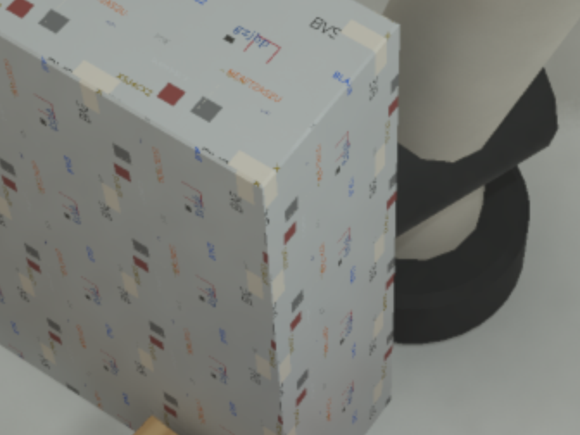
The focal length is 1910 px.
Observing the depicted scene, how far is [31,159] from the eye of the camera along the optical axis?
0.561 meters

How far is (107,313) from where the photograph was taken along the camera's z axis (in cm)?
62.1

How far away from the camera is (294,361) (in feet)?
1.892

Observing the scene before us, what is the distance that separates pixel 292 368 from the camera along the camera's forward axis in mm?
579

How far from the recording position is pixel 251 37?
50.5 cm

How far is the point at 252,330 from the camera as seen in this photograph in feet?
1.825

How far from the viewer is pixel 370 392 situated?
2.200ft

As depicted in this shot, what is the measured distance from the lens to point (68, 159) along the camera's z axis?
544 millimetres
